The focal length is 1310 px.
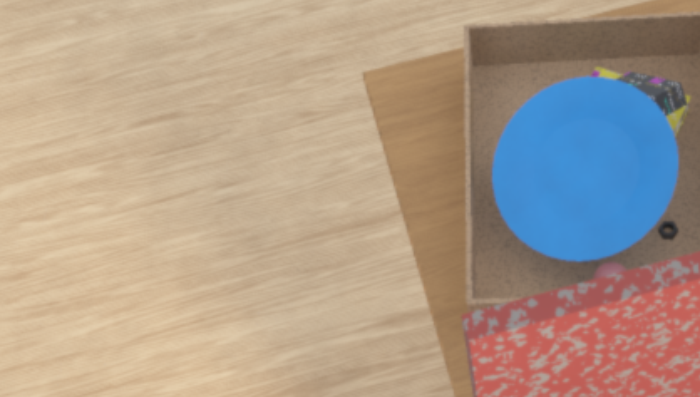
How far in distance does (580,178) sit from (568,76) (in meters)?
0.217

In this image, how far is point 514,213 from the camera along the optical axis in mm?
1479

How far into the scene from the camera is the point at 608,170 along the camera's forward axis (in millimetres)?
1456

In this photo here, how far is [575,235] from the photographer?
1448 mm

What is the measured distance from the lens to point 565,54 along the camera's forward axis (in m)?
1.644

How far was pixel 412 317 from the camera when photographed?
230.2 centimetres

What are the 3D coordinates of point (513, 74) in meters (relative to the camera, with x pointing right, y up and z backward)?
(0.207, 0.158, -1.654)

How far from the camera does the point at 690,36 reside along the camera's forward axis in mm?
1604

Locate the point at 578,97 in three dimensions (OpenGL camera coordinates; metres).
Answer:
(0.261, 0.115, -1.484)

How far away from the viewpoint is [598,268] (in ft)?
4.712

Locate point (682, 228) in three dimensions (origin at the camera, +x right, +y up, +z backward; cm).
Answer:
(38.3, -3.5, -148.7)

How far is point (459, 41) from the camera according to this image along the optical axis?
265.7 centimetres

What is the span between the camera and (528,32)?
1614 mm
